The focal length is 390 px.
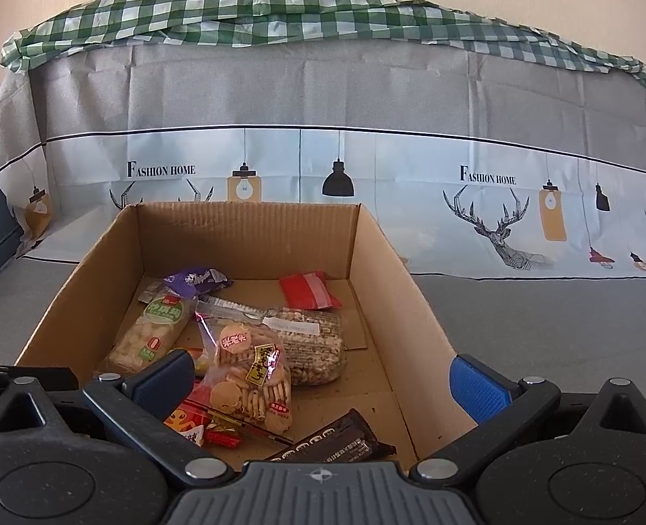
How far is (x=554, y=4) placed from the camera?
2.344 feet

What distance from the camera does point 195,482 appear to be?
0.174 feet

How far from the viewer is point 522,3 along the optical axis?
712 mm

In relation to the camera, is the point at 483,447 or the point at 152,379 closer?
the point at 483,447

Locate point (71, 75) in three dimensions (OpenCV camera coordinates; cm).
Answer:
(-46.7, -34.7, 55.9)

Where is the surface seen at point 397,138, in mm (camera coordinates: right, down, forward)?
(136, -228, 688)

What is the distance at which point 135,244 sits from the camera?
434 millimetres

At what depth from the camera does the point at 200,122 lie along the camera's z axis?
2.102 ft

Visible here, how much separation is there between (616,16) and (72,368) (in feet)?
4.63

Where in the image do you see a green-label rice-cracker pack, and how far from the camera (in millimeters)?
[150,336], 337 millimeters

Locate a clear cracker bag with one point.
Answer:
(250, 384)

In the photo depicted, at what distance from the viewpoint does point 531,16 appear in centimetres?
72.3

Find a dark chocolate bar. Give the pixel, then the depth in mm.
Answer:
(332, 444), 264 mm

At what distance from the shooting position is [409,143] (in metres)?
0.69

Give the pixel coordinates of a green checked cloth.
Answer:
(326,21)

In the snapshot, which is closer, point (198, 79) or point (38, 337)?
point (38, 337)

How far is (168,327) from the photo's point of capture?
0.35m

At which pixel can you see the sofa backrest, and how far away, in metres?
(326, 147), 0.679 metres

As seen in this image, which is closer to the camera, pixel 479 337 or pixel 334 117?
pixel 479 337

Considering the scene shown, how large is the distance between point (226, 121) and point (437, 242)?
42.6cm

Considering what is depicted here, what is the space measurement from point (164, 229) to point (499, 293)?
1.545 ft

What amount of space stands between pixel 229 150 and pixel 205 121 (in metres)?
0.07

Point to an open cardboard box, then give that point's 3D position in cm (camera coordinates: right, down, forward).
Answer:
(395, 289), at (6.5, 2.4, 35.0)
